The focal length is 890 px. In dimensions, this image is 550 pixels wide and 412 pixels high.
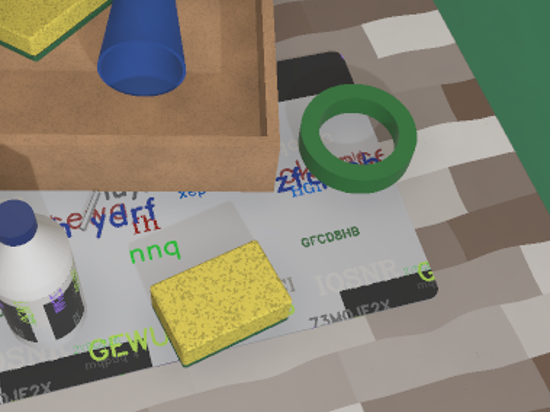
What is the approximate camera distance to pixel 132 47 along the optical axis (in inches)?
34.63

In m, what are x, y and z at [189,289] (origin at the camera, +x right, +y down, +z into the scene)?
(-0.070, 0.068, 0.727)

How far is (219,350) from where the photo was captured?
0.739 meters

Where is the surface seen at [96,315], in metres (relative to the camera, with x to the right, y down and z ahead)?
(-0.152, 0.093, 0.751)

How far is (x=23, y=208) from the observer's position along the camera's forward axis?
61.2 centimetres

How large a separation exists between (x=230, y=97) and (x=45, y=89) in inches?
7.04

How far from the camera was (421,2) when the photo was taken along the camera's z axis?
0.961 metres

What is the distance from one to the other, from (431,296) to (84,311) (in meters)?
0.301

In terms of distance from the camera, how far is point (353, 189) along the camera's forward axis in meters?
0.825

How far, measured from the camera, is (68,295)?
68.0cm

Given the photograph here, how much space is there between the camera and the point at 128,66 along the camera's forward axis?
0.870m

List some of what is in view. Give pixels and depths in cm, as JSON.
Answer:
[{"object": "sponge", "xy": [219, 303], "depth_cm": 72.2}]

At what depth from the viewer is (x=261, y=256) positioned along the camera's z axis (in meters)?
0.747
